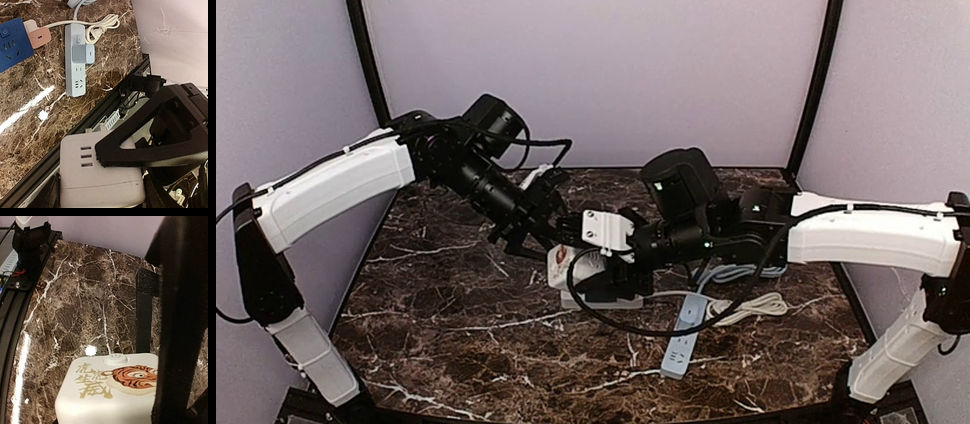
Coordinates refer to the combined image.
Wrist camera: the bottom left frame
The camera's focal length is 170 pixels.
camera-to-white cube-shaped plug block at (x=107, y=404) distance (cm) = 6
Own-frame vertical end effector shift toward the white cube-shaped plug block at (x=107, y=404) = up
